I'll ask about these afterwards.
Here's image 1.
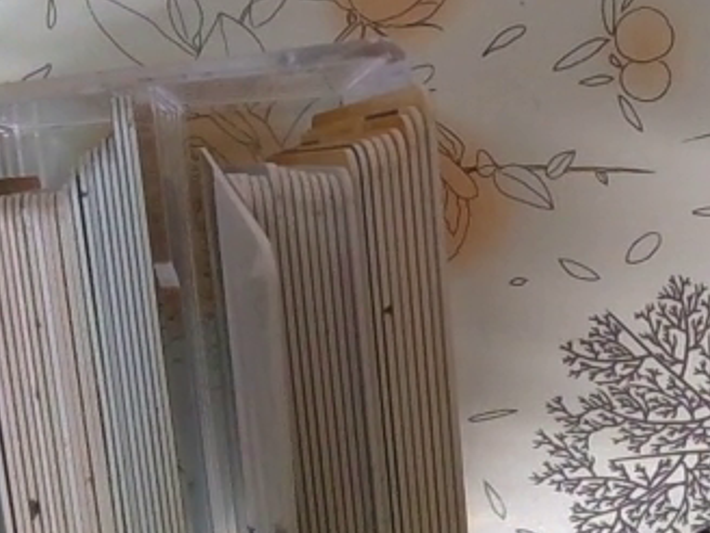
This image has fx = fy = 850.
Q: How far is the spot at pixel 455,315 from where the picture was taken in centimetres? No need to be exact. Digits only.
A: 16
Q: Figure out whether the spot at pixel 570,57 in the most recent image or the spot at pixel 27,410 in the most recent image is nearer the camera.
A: spot at pixel 27,410 in the most recent image
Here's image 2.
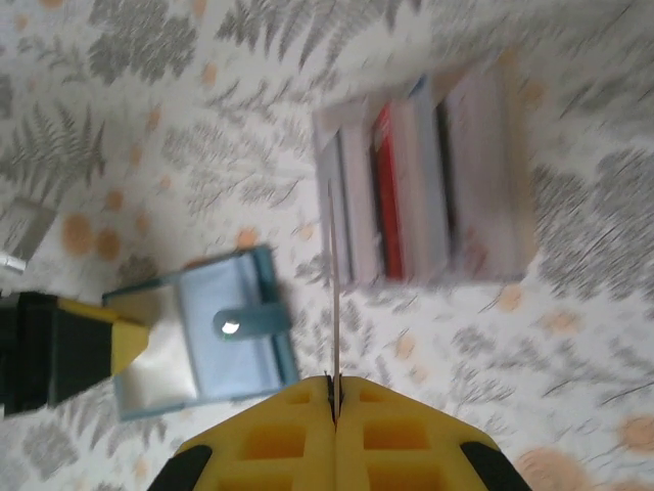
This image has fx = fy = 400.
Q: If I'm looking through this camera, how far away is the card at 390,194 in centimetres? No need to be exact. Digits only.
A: 19
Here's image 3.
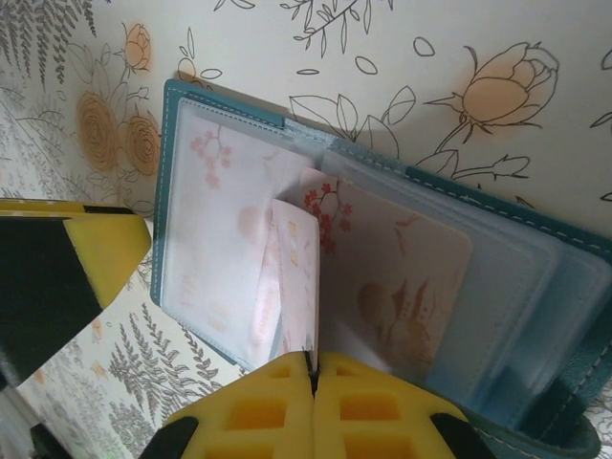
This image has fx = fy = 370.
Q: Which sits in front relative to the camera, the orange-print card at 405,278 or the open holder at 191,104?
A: orange-print card
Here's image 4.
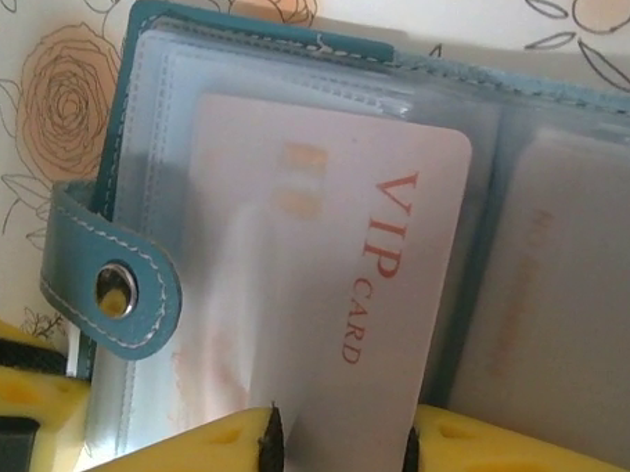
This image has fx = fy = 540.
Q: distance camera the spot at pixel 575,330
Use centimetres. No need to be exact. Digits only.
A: 8
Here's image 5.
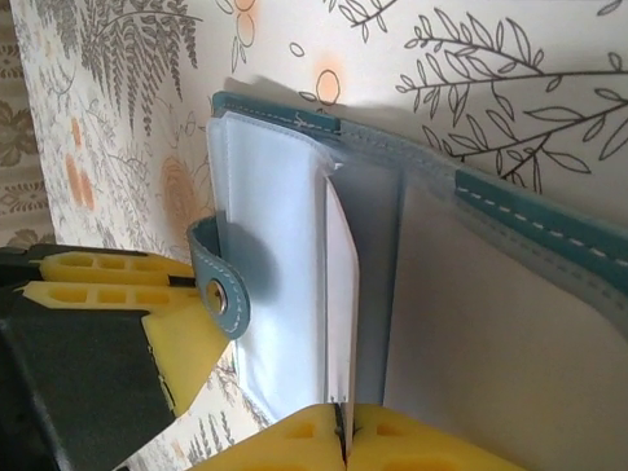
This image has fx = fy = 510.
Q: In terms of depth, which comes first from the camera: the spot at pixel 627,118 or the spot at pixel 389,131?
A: spot at pixel 627,118
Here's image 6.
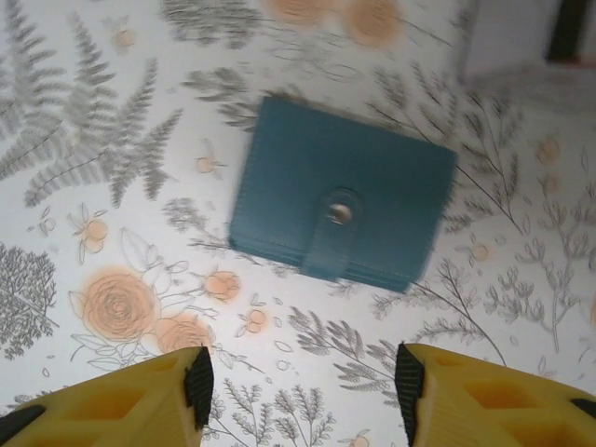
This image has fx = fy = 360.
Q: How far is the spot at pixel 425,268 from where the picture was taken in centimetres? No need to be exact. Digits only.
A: 20
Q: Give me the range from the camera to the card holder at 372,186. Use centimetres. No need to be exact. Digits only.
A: 18
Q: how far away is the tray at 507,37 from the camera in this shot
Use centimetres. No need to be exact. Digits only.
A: 18
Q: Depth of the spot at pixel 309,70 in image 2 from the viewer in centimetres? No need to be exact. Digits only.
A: 28
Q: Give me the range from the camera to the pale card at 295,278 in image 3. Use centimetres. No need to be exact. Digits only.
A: 10
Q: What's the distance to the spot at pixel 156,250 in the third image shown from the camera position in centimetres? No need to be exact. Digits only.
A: 17
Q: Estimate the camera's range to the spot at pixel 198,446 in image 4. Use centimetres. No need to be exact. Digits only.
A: 8
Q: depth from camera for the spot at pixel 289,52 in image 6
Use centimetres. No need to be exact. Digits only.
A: 19
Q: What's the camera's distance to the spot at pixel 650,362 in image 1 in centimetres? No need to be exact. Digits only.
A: 15
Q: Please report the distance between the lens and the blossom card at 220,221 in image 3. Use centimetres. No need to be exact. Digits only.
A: 14
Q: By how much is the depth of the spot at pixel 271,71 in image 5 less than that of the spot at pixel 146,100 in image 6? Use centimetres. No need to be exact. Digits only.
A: 5
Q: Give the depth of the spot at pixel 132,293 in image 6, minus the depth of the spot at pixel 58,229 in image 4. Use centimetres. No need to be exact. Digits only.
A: 9
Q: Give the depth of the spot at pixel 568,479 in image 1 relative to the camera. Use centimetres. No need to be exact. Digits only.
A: 16
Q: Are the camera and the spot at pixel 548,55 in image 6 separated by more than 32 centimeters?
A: No.
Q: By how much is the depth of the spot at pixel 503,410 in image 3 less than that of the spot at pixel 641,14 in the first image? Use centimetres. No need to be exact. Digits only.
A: 5
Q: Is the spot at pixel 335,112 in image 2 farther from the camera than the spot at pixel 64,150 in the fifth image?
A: No.
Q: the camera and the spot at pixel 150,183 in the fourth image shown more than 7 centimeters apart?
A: Yes.
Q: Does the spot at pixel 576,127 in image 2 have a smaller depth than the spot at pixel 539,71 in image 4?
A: No.
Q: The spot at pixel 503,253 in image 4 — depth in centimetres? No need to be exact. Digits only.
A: 9
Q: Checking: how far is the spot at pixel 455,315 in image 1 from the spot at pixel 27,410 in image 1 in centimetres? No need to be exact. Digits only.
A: 7
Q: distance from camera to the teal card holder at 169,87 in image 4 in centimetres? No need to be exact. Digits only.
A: 11
